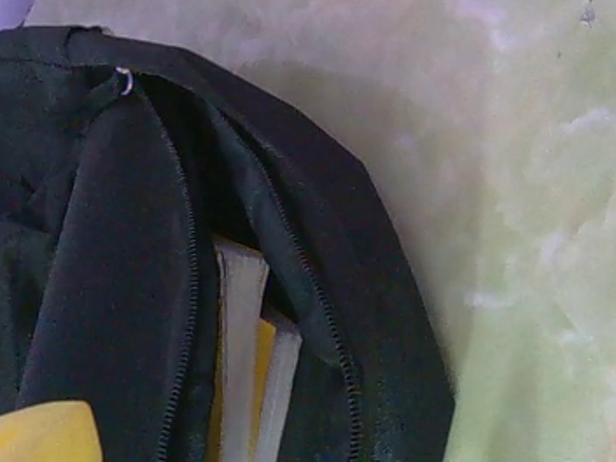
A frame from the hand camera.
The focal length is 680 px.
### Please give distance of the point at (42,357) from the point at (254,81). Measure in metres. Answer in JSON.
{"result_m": 0.149}

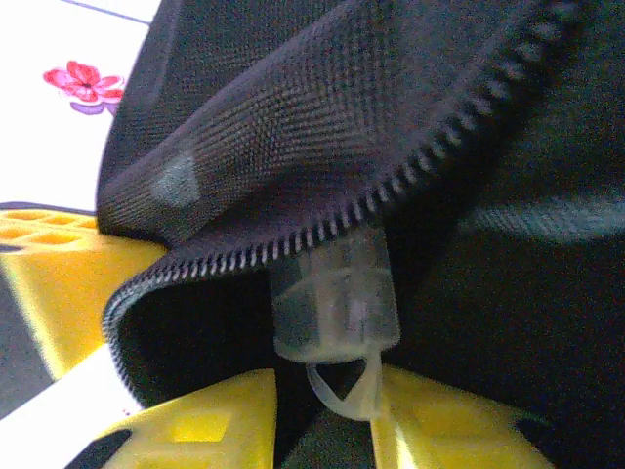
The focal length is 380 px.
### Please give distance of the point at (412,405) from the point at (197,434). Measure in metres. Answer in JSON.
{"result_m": 0.041}

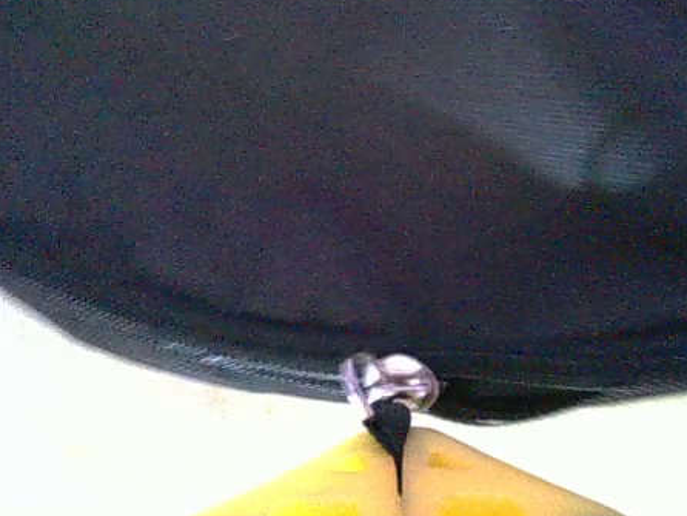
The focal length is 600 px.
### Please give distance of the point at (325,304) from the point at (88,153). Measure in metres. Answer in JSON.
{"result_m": 0.083}

